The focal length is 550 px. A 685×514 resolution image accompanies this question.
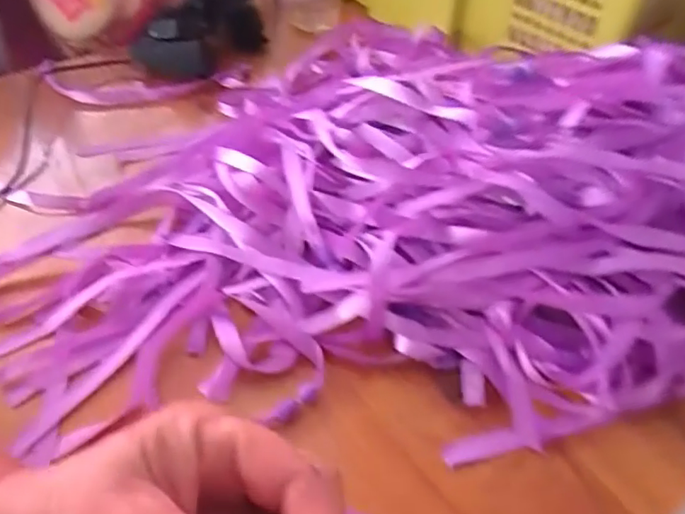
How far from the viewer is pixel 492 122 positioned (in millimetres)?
316

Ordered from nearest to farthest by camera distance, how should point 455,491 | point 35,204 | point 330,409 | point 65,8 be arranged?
1. point 455,491
2. point 330,409
3. point 35,204
4. point 65,8

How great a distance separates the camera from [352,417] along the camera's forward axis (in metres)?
0.272

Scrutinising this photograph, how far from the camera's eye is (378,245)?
30.4 centimetres

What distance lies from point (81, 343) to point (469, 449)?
209mm

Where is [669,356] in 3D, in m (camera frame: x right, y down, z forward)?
(0.151, 0.046, 0.261)

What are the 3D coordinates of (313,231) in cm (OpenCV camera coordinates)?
(-1.7, -1.4, 32.1)

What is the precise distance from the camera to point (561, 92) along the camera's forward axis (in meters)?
0.325

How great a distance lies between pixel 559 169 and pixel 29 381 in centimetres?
29.4

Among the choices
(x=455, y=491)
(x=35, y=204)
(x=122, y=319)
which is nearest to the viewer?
(x=455, y=491)

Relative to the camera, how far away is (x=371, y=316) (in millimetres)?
293

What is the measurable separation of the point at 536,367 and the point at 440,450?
62 millimetres

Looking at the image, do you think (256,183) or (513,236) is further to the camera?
(256,183)

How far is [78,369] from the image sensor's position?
28.9 centimetres

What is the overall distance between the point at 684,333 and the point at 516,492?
0.107m

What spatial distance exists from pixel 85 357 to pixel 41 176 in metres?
0.179

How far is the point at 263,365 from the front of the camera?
0.284m

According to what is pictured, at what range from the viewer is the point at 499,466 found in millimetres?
256

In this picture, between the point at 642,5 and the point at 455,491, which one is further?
the point at 642,5

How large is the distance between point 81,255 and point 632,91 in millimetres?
331

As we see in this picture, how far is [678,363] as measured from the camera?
0.856 ft

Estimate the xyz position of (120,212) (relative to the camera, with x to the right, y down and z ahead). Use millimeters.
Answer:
(-151, -30, 372)

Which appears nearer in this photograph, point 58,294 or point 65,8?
point 58,294
